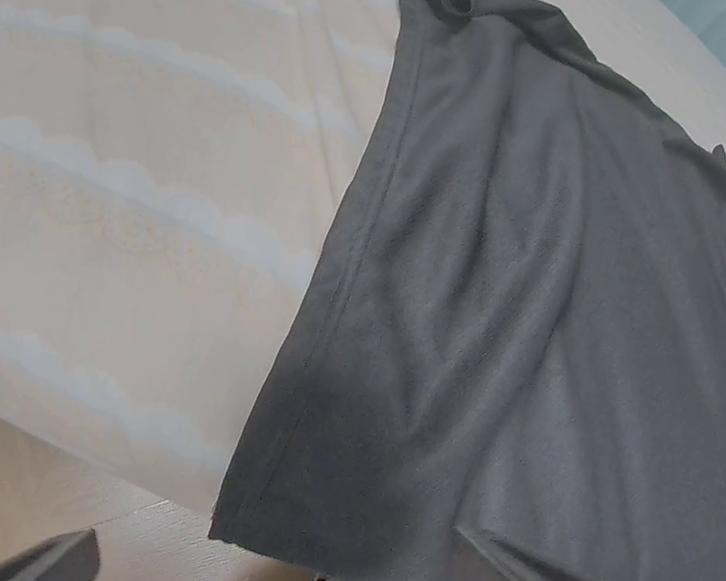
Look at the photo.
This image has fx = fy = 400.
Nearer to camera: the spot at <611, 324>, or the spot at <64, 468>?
spot at <611, 324>
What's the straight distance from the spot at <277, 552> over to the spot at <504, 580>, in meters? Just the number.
0.086
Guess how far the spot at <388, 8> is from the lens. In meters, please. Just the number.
0.248
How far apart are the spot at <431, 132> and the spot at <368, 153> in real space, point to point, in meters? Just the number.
0.045
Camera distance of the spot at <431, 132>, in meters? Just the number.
0.204
